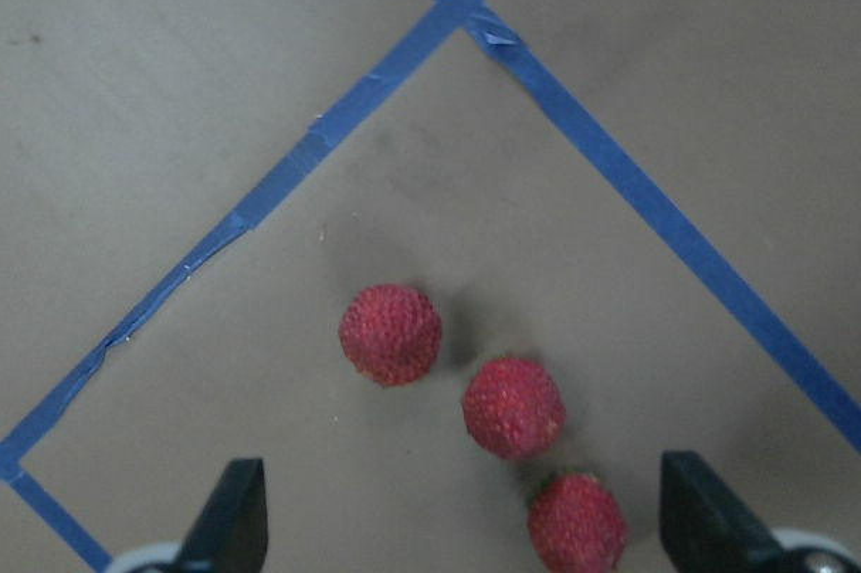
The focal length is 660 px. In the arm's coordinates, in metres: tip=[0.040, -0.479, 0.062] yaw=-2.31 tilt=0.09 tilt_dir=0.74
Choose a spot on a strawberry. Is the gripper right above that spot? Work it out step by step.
Strawberry: pixel (389, 331)
Going straight down, the gripper lands at: (463, 405)
Error right in the image ≈ -0.021 m
Error up in the image ≈ 0.026 m
Image right, in the arm's axes = (cos(yaw), sin(yaw)) = (cos(-2.31), sin(-2.31)) = (-0.674, -0.739)
Image up, in the arm's axes = (-sin(yaw), cos(yaw)) = (0.739, -0.674)
Move = error right × image right + error up × image up = -0.021 × (-0.674, -0.739) + 0.026 × (0.739, -0.674) = (0.033, -0.002) m
Target = tip + move = (0.040, -0.479) + (0.033, -0.002) = (0.073, -0.481) m
Distance to move = √(0.033² + (-0.002)²) = 0.033 m
Lined up (within 0.02 m)? 0.033 ≥ 0.02, so no
